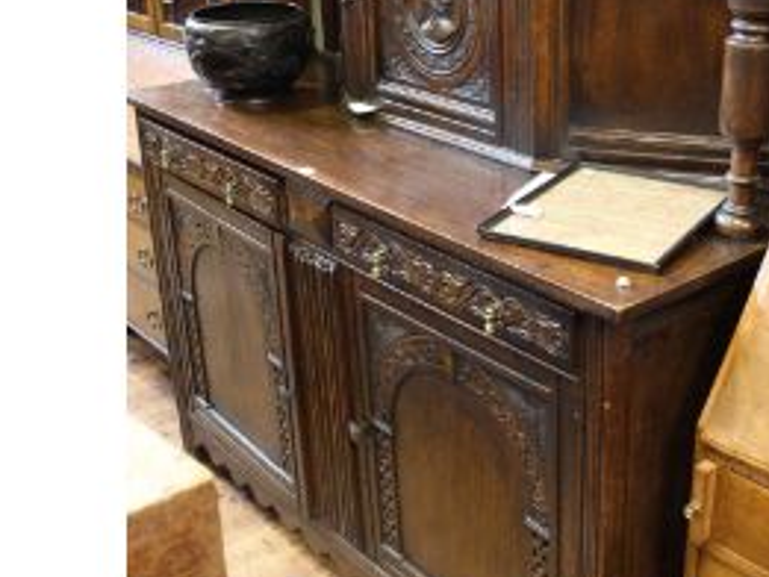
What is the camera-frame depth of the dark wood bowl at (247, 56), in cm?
196.3
